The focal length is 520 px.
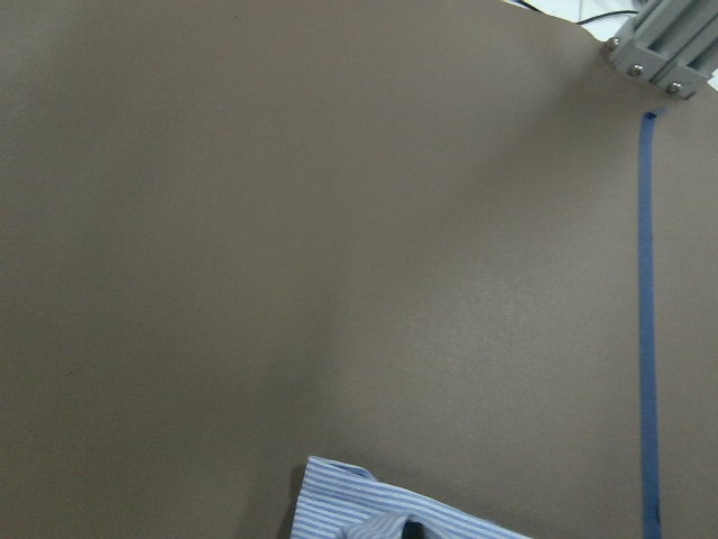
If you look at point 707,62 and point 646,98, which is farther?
point 646,98

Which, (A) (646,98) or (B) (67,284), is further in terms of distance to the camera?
(A) (646,98)

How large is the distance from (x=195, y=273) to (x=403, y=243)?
0.108 meters

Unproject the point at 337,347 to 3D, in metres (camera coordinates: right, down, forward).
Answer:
(-0.010, 0.035, 0.244)

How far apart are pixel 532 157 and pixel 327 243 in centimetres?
15.8

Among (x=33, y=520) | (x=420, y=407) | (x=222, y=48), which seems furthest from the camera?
(x=222, y=48)

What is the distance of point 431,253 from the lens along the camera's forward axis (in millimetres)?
283

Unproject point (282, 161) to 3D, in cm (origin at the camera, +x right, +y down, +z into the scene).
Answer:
(-4.2, -6.0, 28.2)

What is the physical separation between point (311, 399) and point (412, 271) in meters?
0.087

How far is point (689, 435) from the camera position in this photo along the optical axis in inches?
10.96

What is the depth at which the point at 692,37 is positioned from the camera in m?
0.354

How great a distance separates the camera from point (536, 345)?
0.276 m

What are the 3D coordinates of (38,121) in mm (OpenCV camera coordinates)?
(-156, -73, 253)

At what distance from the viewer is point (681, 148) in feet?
1.268

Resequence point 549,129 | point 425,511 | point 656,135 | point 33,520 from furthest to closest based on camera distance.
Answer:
point 656,135 > point 549,129 > point 425,511 > point 33,520

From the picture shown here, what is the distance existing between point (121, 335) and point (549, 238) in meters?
0.237

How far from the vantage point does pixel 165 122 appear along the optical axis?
0.894 feet

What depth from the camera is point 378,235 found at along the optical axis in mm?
278

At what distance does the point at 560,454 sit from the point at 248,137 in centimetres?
22.7

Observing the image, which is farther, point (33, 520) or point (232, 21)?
point (232, 21)

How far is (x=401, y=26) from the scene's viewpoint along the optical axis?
0.359m

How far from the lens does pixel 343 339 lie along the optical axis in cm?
24.6

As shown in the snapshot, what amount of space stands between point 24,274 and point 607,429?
11.11 inches
